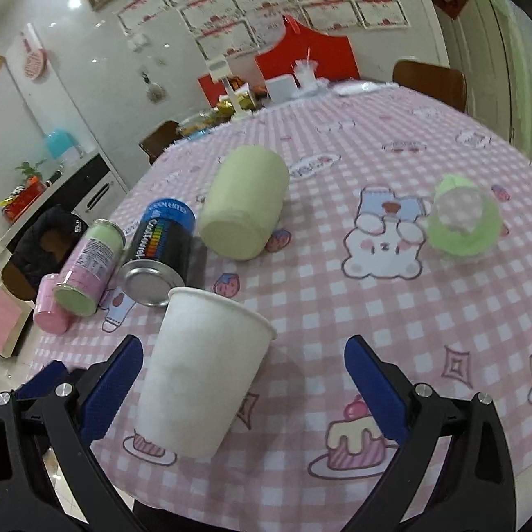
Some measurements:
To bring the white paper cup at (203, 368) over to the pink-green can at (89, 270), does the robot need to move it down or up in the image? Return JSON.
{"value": "up"}

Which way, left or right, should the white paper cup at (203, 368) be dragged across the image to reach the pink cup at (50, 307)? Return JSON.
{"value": "left"}

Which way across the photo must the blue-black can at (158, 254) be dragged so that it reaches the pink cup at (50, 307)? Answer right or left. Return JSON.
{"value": "left"}

